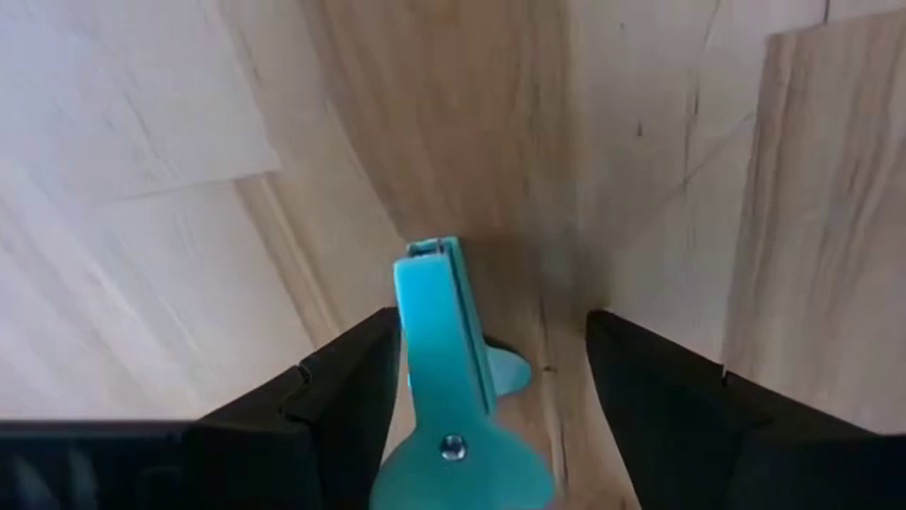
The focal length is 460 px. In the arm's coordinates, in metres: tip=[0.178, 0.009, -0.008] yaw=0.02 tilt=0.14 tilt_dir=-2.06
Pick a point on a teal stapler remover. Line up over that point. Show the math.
Teal stapler remover: pixel (450, 383)
Going straight down, the gripper lands at: (498, 339)
Gap right in the picture ~ -0.009 m
Gap up in the picture ~ 0.008 m, ignoring height (the point only appears below the landing spot because of the viewpoint)
Picture right, in the arm's axes = (cos(yaw), sin(yaw)) = (cos(0.02), sin(0.02)) = (1.000, 0.020)
Picture up, in the arm's axes = (-sin(yaw), cos(yaw)) = (-0.020, 1.000)
Move = gap right * picture right + gap up * picture up = -0.009 * (1.000, 0.020) + 0.008 * (-0.020, 1.000) = (-0.009, 0.008) m
Goal = tip + move = (0.178, 0.009) + (-0.009, 0.008) = (0.169, 0.017) m
Distance to move = sqrt((-0.009)**2 + 0.008**2) = 0.012 m
Lined up before the move (within 0.02 m)? 0.012 < 0.02, so yes
